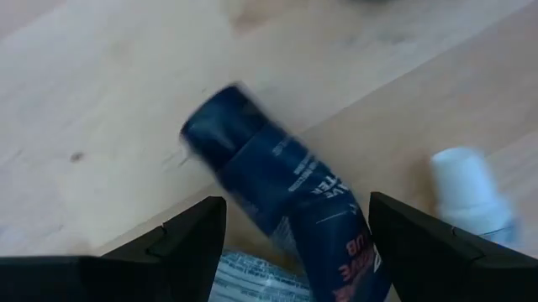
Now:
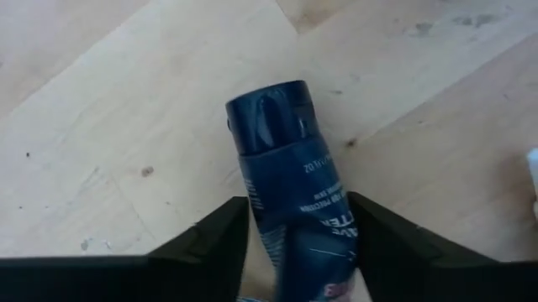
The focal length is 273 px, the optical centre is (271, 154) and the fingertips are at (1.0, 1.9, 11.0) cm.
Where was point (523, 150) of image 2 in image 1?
[430, 153]
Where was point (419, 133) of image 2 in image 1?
[350, 130]
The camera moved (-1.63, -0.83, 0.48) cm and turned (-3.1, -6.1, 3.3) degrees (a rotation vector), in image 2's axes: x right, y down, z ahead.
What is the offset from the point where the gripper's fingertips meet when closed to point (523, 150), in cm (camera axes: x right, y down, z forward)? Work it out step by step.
Same point in image 1: (430, 153)
Lens distortion: small
Corrected for the turn = (430, 153) rotated by (3.1, 6.1, -3.3) degrees = (471, 127)
Parallax in x = 471 − 523 = -52 px
Pixels from centre = 471 − 271 = 200 px
Depth = (focal length × move right − pixels from centre × move ahead) / parallax = (273 × (-1.63) − 200 × 0.48) / (-52) = (-444.99 − 96) / (-52) = -540.99 / (-52) = 10.4 cm
Right of the camera = (x − centre x) × depth / focal length = (523 − 271) × 10.4 / 273 = 9.6 cm
Down from the camera = (y − centre y) × depth / focal length = (150 − 154) × 10.4 / 273 = -0.2 cm
From the fingertips = (right, down, depth) − fingertips = (9.6, -0.2, 10.4) − (1.0, 1.9, 11.0) = (8.6, -2.1, -0.6) cm
Between the fingers? no
